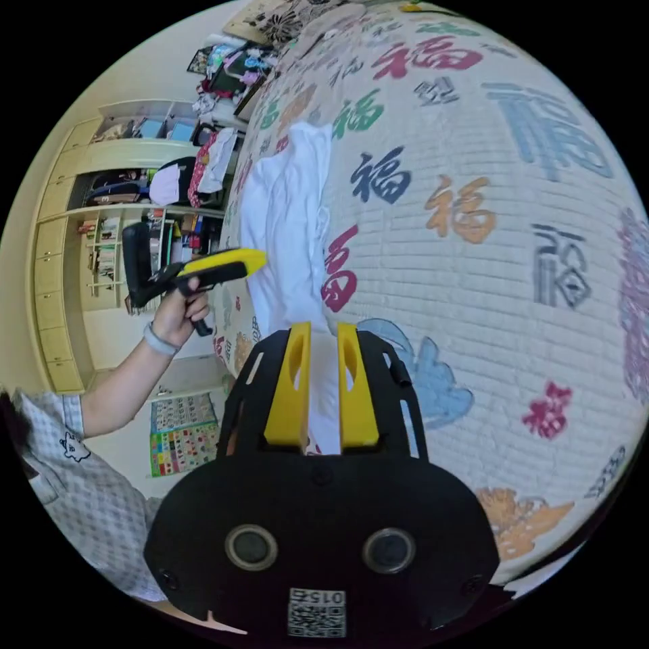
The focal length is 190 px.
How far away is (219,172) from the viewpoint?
0.830 meters
